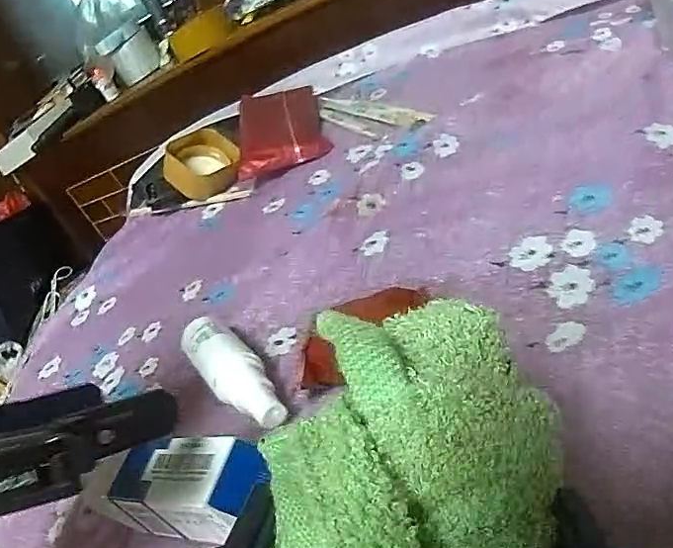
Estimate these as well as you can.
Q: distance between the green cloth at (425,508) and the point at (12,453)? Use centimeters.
Just about 13.8 centimeters.
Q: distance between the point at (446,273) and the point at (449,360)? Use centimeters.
Just about 20.3 centimeters.
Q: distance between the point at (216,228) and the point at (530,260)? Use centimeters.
Just about 30.3 centimeters.
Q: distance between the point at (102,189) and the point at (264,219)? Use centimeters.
Just about 88.4 centimeters.
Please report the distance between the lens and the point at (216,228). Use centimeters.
Somewhere near 52.1 centimeters.
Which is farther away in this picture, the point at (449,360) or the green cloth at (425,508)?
Looks like the point at (449,360).
